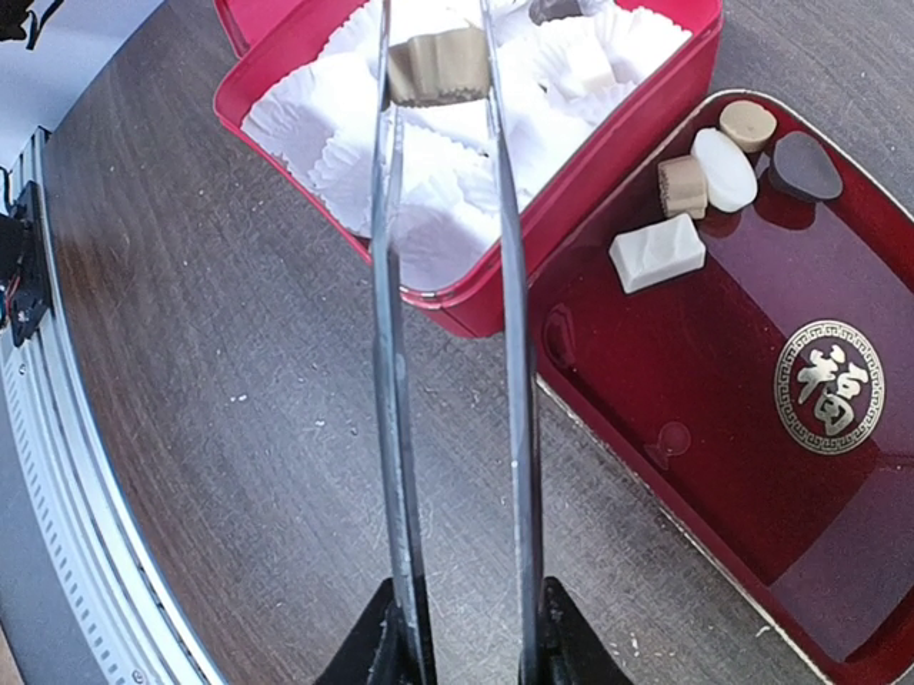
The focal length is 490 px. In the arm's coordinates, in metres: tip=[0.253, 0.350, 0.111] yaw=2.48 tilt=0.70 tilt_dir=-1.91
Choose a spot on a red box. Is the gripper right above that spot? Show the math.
Red box: at (287, 36)
Going straight down, the gripper lands at: (535, 530)
Error right in the image ≈ -0.106 m
Error up in the image ≈ 0.241 m
Image right, in the arm's axes = (cos(yaw), sin(yaw)) = (cos(2.48), sin(2.48)) = (-0.789, 0.614)
Image up, in the arm's axes = (-sin(yaw), cos(yaw)) = (-0.614, -0.789)
Move = error right × image right + error up × image up = -0.106 × (-0.789, 0.614) + 0.241 × (-0.614, -0.789) = (-0.064, -0.255) m
Target = tip + move = (0.253, 0.350) + (-0.064, -0.255) = (0.189, 0.095) m
Distance to move = √((-0.064)² + (-0.255)²) = 0.263 m
Lined up (within 0.02 m)? 0.263 ≥ 0.02, so no
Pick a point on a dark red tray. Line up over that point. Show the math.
Dark red tray: at (680, 370)
Going straight down, the gripper lands at: (535, 530)
Error right in the image ≈ 0.061 m
Error up in the image ≈ 0.060 m
Image right, in the arm's axes = (cos(yaw), sin(yaw)) = (cos(2.48), sin(2.48)) = (-0.789, 0.614)
Image up, in the arm's axes = (-sin(yaw), cos(yaw)) = (-0.614, -0.789)
Move = error right × image right + error up × image up = 0.061 × (-0.789, 0.614) + 0.060 × (-0.614, -0.789) = (-0.085, -0.010) m
Target = tip + move = (0.253, 0.350) + (-0.085, -0.010) = (0.168, 0.340) m
Distance to move = √((-0.085)² + (-0.010)²) = 0.086 m
Lined up already (within 0.02 m)? 0.086 ≥ 0.02, so no
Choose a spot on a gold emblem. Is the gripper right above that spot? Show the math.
Gold emblem: at (830, 381)
Going straight down, the gripper lands at: (535, 530)
Error right in the image ≈ 0.128 m
Error up in the image ≈ 0.049 m
Image right, in the arm's axes = (cos(yaw), sin(yaw)) = (cos(2.48), sin(2.48)) = (-0.789, 0.614)
Image up, in the arm's axes = (-sin(yaw), cos(yaw)) = (-0.614, -0.789)
Move = error right × image right + error up × image up = 0.128 × (-0.789, 0.614) + 0.049 × (-0.614, -0.789) = (-0.131, 0.040) m
Target = tip + move = (0.253, 0.350) + (-0.131, 0.040) = (0.122, 0.390) m
Distance to move = √((-0.131)² + 0.040²) = 0.137 m
Lined up (within 0.02 m)? 0.137 ≥ 0.02, so no
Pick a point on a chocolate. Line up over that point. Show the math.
Chocolate: at (804, 171)
Going straight down, the gripper lands at: (535, 530)
Error right in the image ≈ 0.128 m
Error up in the image ≈ 0.134 m
Image right, in the arm's axes = (cos(yaw), sin(yaw)) = (cos(2.48), sin(2.48)) = (-0.789, 0.614)
Image up, in the arm's axes = (-sin(yaw), cos(yaw)) = (-0.614, -0.789)
Move = error right × image right + error up × image up = 0.128 × (-0.789, 0.614) + 0.134 × (-0.614, -0.789) = (-0.183, -0.027) m
Target = tip + move = (0.253, 0.350) + (-0.183, -0.027) = (0.070, 0.323) m
Distance to move = √((-0.183)² + (-0.027)²) = 0.185 m
Lined up already (within 0.02 m)? 0.185 ≥ 0.02, so no
